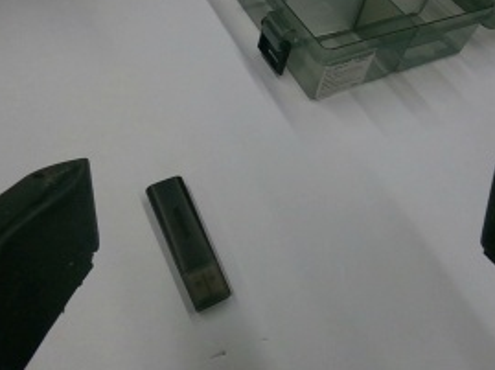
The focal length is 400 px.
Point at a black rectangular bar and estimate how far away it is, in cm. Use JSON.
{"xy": [188, 245], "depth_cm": 17.6}
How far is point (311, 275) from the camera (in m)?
0.18
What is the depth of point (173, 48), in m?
0.26
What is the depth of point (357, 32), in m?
0.28
